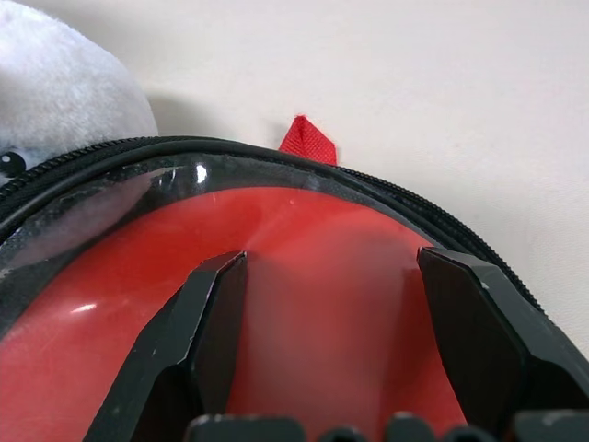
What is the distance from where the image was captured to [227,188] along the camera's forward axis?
116 mm

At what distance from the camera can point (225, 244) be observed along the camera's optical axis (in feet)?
0.36

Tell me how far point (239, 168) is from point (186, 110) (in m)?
0.07

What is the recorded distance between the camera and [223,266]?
86 millimetres

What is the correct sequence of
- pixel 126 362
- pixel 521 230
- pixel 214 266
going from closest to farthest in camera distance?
pixel 126 362
pixel 214 266
pixel 521 230

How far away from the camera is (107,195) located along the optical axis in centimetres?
10.5

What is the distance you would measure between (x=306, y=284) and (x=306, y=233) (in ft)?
0.05

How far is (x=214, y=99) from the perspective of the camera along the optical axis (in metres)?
0.18

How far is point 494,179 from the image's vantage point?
0.520 ft

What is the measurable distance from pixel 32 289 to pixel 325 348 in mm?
78

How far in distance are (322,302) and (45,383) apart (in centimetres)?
7.2

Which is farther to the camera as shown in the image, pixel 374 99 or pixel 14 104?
pixel 374 99

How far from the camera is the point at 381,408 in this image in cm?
9.0

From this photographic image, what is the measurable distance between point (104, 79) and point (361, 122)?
0.358 feet

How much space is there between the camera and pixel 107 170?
0.342 feet

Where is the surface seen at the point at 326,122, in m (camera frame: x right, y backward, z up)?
(0.017, -0.171, 0.046)

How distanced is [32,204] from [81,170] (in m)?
0.01

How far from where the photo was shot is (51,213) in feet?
0.32

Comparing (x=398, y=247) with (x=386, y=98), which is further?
(x=386, y=98)

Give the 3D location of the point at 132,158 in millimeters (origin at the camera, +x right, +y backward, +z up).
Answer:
(-47, -107, 18)

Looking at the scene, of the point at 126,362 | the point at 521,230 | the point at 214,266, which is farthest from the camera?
the point at 521,230

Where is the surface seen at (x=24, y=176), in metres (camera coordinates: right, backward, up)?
(-0.072, -0.097, 0.012)
